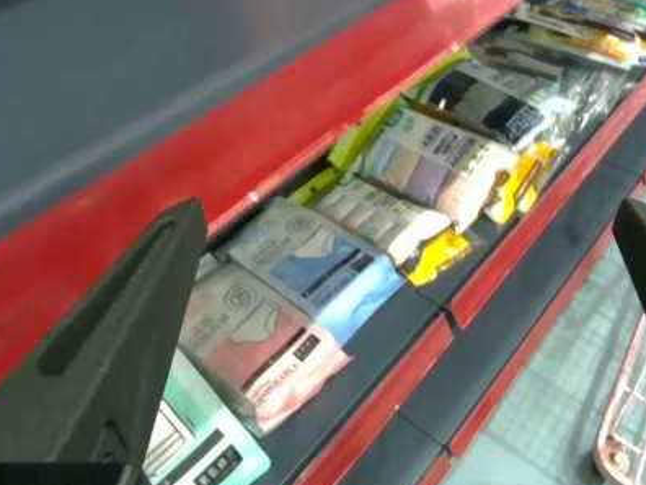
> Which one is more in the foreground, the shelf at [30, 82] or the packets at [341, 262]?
Pretty sure it's the shelf.
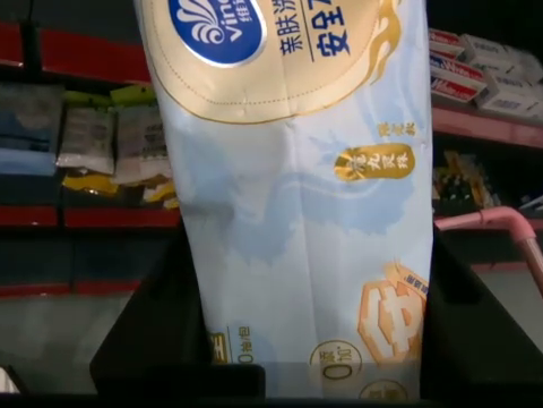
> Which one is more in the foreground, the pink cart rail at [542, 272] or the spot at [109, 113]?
Pretty sure it's the pink cart rail at [542, 272].
